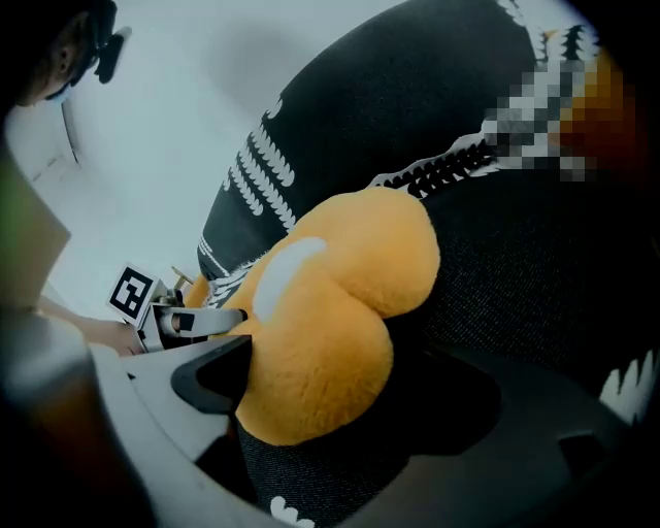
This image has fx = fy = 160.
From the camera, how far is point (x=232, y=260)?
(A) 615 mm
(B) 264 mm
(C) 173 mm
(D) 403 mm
A

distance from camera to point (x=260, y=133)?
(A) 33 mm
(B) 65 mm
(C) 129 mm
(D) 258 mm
D

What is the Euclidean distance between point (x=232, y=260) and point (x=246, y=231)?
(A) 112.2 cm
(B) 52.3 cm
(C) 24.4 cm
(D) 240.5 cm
C

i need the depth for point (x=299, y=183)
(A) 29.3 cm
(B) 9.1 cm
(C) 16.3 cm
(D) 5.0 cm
A

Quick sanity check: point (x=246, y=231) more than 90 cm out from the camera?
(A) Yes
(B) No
B

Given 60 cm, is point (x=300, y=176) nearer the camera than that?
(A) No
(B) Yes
B

